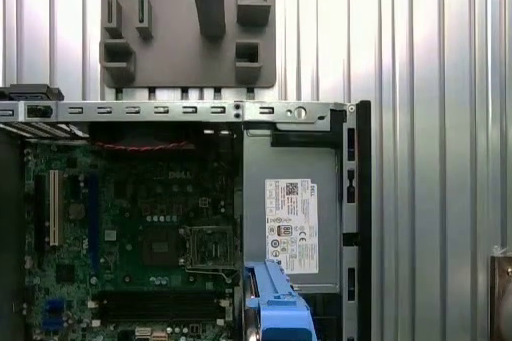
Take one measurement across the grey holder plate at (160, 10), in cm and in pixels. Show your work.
Real size ≈ 20.0 cm
Opposite edges: (102, 25), (274, 25)
Size in the image = 274 − 102 = 172 px
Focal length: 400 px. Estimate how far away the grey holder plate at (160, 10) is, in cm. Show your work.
Distance = focal length × real size / size in the image = 400 × 20.0 / 172 = 46.5 cm
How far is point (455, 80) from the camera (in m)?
0.489
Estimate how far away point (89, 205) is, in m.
0.457
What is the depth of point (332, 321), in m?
0.326
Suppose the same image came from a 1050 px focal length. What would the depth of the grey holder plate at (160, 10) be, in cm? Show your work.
Distance = focal length × real size / size in the image = 1050 × 20.0 / 172 = 122.1 cm
